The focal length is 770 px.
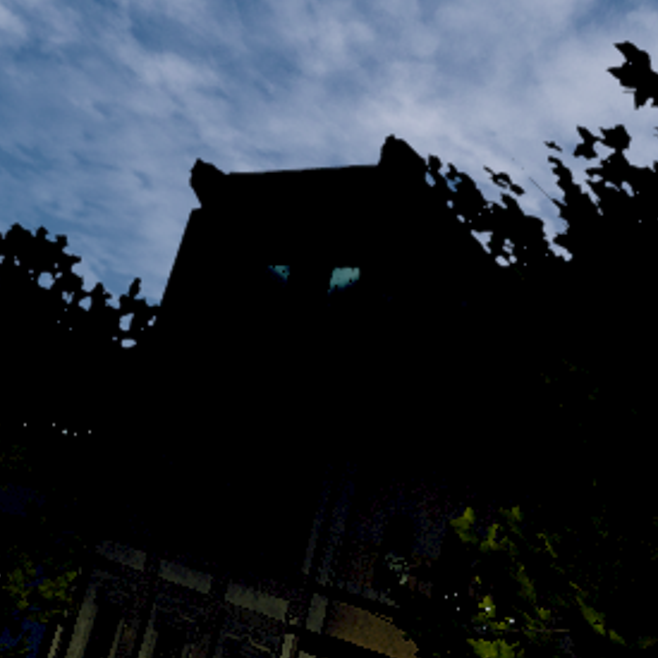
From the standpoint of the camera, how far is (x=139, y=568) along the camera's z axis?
14.1m

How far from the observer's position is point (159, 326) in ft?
52.5

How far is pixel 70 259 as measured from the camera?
11982 mm

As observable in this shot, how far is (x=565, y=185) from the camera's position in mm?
6829

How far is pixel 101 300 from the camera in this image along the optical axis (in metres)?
15.0

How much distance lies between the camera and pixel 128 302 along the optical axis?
15.3 meters

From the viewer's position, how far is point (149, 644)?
1359 centimetres

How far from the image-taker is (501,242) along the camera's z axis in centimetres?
479
